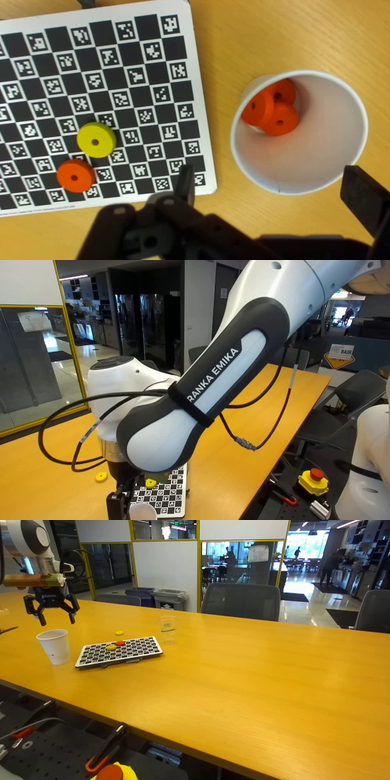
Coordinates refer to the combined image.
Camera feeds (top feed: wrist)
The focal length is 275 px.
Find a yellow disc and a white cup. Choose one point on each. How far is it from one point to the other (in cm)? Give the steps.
Yellow disc: pixel (104, 136), depth ~ 27.0 cm
White cup: pixel (323, 142), depth ~ 22.0 cm
Difference across the image ~ 19.6 cm
Depth difference = 27.0 - 22.0 = 5.0 cm
Total distance = sqrt(difference across the image**2 + depth difference**2) = sqrt(19.6**2 + 5.0**2) = 20.2 cm
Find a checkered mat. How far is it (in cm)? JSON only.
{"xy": [159, 101], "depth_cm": 26.7}
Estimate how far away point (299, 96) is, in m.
0.270
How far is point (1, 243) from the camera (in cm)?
34.1
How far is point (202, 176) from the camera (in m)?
0.300
